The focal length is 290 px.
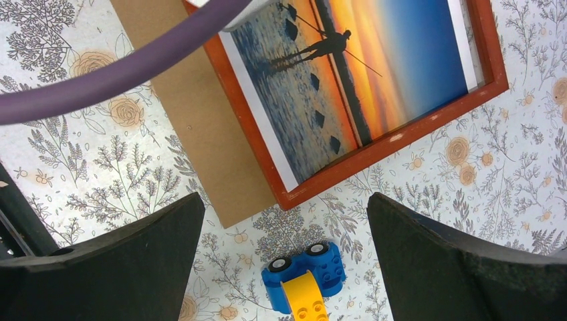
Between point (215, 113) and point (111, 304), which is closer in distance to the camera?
point (111, 304)

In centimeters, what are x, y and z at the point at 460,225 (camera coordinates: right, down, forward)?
(25.1, 8.8, 41.4)

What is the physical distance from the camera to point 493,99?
1.299 ft

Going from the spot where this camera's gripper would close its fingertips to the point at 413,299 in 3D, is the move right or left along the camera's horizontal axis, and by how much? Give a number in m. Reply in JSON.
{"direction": "right", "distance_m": 0.043}

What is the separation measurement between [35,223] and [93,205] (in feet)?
0.171

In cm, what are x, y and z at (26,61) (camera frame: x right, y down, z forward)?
(-22.8, -8.9, 25.1)

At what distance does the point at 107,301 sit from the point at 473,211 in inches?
18.51

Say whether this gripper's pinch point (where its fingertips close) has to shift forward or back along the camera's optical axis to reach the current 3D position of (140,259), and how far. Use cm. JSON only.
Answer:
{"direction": "back", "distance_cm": 6.3}

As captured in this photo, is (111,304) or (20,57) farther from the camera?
(20,57)

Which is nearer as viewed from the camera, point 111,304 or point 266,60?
point 111,304

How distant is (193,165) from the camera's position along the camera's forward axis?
0.301 metres

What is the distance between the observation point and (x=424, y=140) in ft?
1.230

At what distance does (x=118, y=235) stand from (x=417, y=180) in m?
0.369

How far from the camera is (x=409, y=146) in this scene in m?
0.370

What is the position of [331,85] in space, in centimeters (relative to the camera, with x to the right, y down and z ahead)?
(4.8, -8.4, 31.0)

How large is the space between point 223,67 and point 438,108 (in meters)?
0.257

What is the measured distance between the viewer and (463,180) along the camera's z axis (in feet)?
1.321

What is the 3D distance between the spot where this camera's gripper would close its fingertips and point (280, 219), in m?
0.194

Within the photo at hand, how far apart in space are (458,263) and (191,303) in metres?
0.324

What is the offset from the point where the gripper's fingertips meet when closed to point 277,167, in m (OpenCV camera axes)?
(-0.008, -0.014, 0.157)

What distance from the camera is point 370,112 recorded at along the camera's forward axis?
329mm

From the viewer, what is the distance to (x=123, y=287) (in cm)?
7.8

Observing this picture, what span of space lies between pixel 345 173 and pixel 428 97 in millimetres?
140

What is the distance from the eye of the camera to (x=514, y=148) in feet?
1.375

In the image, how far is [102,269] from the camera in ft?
0.227
